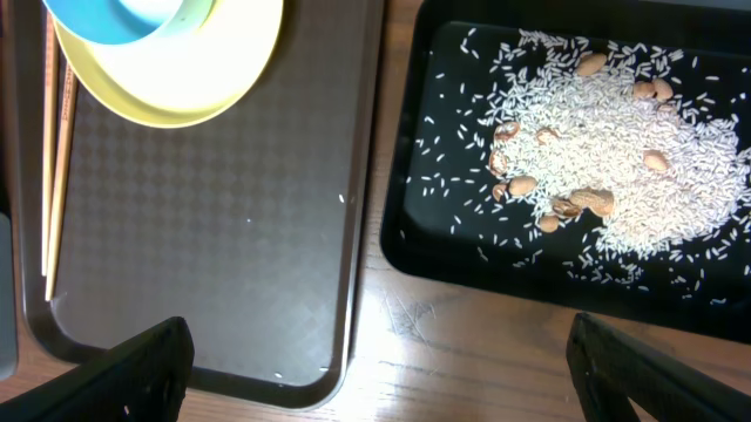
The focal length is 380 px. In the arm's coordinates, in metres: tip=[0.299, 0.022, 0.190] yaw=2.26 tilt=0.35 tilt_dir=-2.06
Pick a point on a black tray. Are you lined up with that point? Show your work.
Black tray: at (434, 253)
Where the gripper would land: (409, 227)
Gap right in the picture ≈ 0.020 m
Gap up in the picture ≈ -0.020 m
Picture right, in the arm's axes = (cos(yaw), sin(yaw)) = (cos(2.26), sin(2.26)) = (-0.636, 0.772)
Picture up, in the arm's axes = (-sin(yaw), cos(yaw)) = (-0.772, -0.636)
Move = gap right · picture right + gap up · picture up = 0.020 · (-0.636, 0.772) + (-0.020) · (-0.772, -0.636) = (0.003, 0.028) m
New position = tip + move = (0.299, 0.022) + (0.003, 0.028) = (0.302, 0.050) m
Length of the move = √(0.003² + 0.028²) = 0.028 m
Lined up (within 0.02 m)? 0.028 ≥ 0.02, so no
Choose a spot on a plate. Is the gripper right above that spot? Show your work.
Plate: at (168, 81)
Where the gripper would land: (409, 227)
Gap right in the picture ≈ -0.193 m
Gap up in the picture ≈ 0.112 m
Picture right, in the arm's axes = (cos(yaw), sin(yaw)) = (cos(2.26), sin(2.26)) = (-0.636, 0.772)
Picture up, in the arm's axes = (-sin(yaw), cos(yaw)) = (-0.772, -0.636)
Move = gap right · picture right + gap up · picture up = -0.193 · (-0.636, 0.772) + 0.112 · (-0.772, -0.636) = (0.036, -0.220) m
New position = tip + move = (0.299, 0.022) + (0.036, -0.220) = (0.335, -0.198) m
Length of the move = √(0.036² + (-0.220)²) = 0.223 m
Lined up (within 0.02 m)? 0.223 ≥ 0.02, so no
